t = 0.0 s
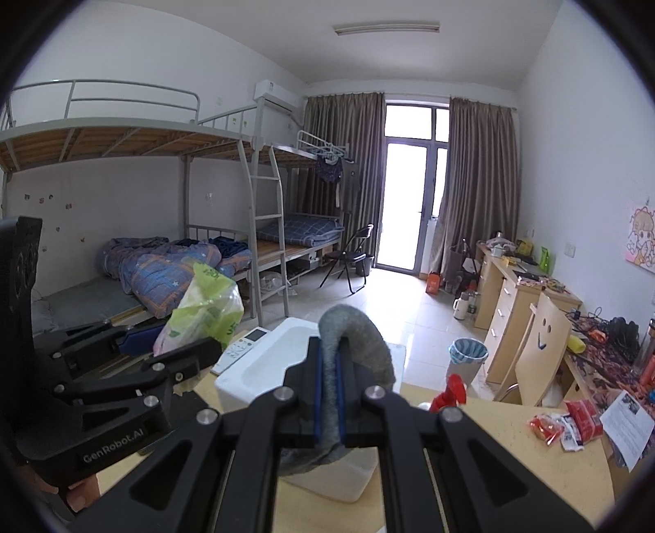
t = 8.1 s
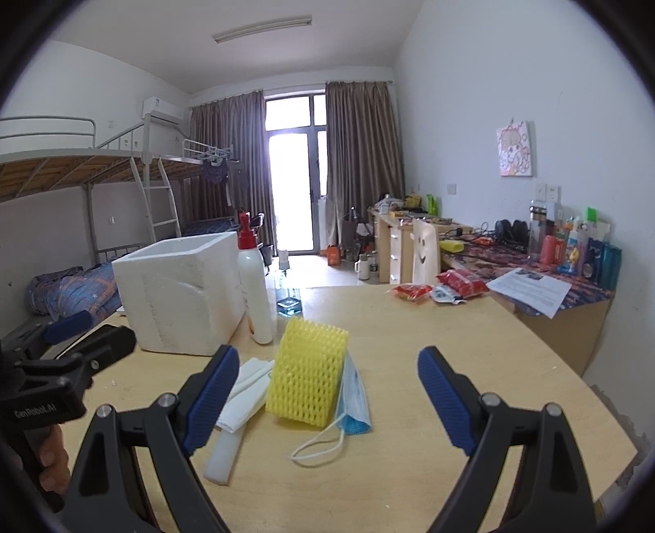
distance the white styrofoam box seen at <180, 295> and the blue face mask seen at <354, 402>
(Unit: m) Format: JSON {"estimate_m": 0.26}
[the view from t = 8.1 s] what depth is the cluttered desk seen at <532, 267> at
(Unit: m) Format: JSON {"estimate_m": 0.67}
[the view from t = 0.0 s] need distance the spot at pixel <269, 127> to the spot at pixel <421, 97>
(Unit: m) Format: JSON {"estimate_m": 2.26}
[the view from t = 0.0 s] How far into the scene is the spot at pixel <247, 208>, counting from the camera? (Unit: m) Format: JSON {"estimate_m": 3.08}
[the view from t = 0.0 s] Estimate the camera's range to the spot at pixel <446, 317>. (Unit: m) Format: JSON {"estimate_m": 2.40}
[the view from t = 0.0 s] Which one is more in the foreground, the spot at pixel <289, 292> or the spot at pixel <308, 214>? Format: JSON {"estimate": "spot at pixel <289, 292>"}
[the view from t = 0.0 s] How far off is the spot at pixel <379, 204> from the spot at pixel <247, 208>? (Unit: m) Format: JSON {"estimate_m": 1.85}
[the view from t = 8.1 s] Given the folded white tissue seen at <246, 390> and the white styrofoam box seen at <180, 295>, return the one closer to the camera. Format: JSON {"estimate": "folded white tissue"}
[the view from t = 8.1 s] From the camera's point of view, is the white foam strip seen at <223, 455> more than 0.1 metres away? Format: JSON {"estimate": true}
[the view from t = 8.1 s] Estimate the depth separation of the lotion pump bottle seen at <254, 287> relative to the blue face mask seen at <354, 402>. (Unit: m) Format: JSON {"estimate_m": 0.12}
